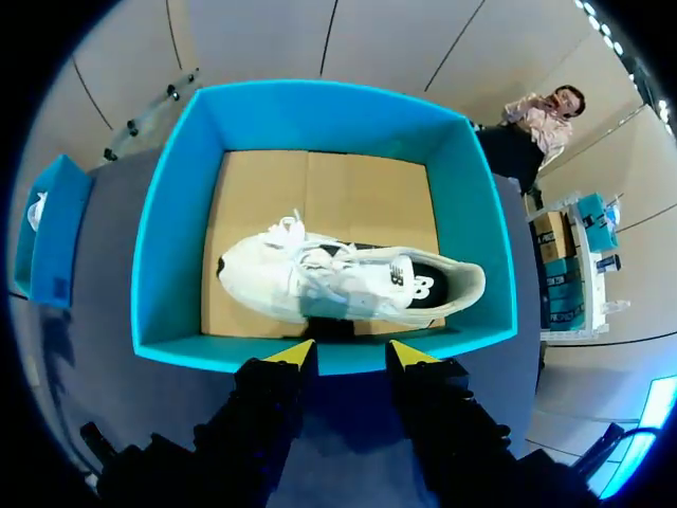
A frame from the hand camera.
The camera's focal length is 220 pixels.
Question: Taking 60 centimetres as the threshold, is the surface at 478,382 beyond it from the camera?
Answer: no

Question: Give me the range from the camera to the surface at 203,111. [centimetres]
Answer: About 19 centimetres.

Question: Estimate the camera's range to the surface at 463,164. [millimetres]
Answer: Its depth is about 267 millimetres.

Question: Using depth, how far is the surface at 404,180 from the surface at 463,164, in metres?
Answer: 0.11 metres or so.

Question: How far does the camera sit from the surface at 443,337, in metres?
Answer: Looks like 0.23 metres.

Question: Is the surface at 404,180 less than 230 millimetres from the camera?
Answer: no

